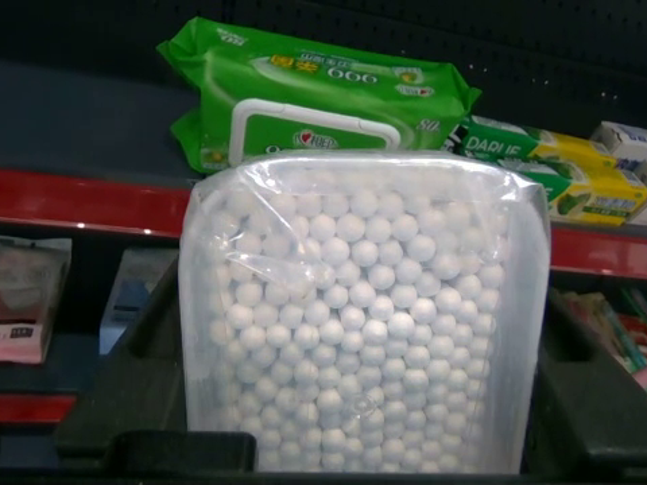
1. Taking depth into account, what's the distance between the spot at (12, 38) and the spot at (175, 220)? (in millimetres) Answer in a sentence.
It comes to 269 mm.
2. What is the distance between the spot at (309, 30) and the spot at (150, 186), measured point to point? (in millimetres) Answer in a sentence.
The distance is about 333 mm.
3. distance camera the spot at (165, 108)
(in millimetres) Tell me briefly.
Depth: 405 mm.
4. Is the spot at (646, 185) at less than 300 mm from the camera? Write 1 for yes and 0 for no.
0
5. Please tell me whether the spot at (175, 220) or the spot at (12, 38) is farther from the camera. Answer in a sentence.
That would be the spot at (12, 38).
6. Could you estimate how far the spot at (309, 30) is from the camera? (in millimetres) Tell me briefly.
Around 555 mm.
